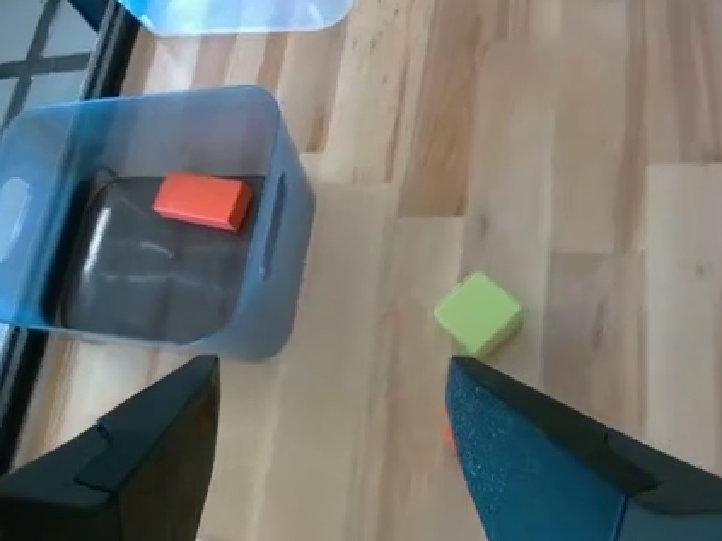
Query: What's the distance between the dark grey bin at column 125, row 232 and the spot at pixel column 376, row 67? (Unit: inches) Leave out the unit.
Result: 8.1
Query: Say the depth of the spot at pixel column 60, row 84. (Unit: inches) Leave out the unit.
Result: 74.3
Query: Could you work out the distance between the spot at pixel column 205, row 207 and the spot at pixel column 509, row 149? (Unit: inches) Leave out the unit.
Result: 7.4
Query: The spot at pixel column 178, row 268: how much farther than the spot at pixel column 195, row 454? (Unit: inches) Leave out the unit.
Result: 10.8
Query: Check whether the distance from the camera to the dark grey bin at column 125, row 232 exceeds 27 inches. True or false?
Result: false
